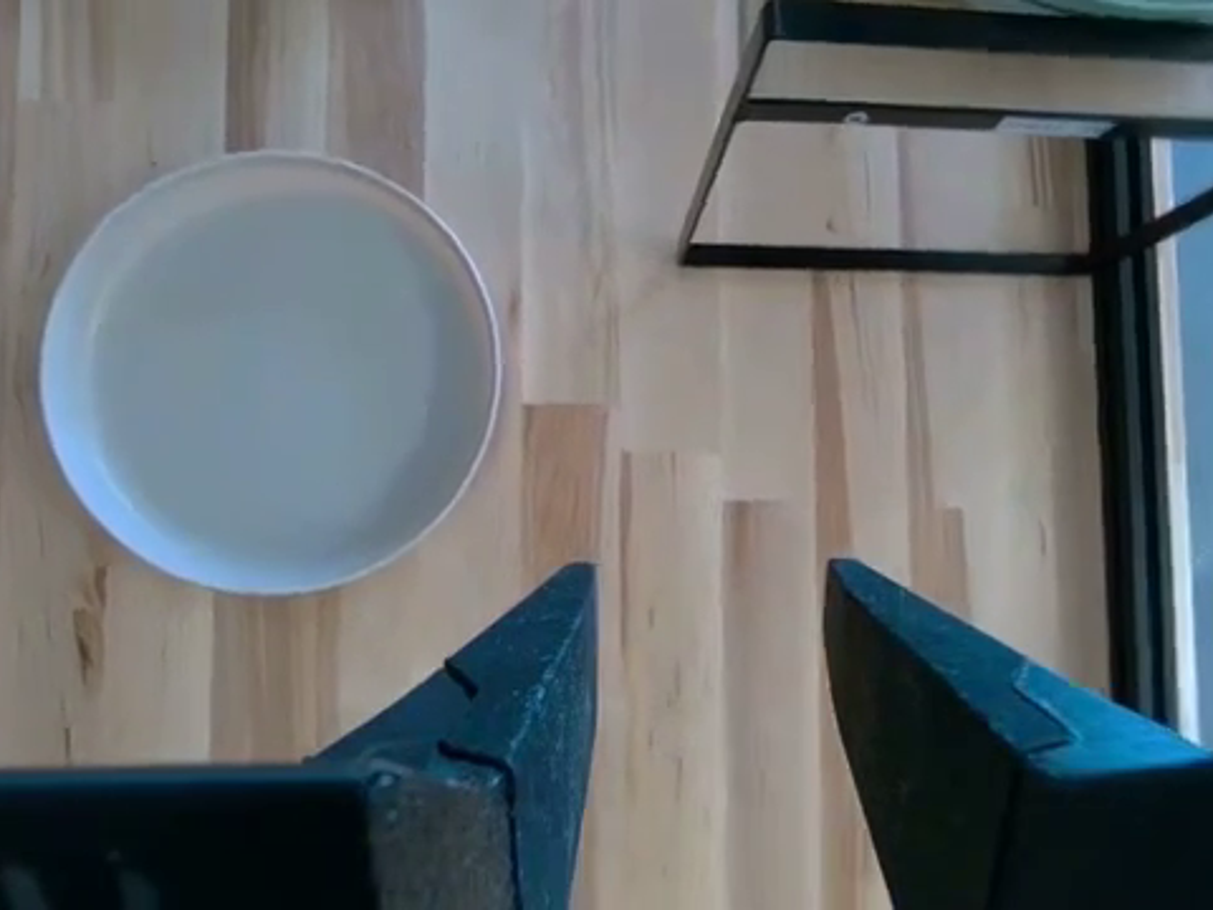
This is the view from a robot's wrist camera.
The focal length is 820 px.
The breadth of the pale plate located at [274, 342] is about 18.6 centimetres.
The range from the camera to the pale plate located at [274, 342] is 35.9 centimetres.
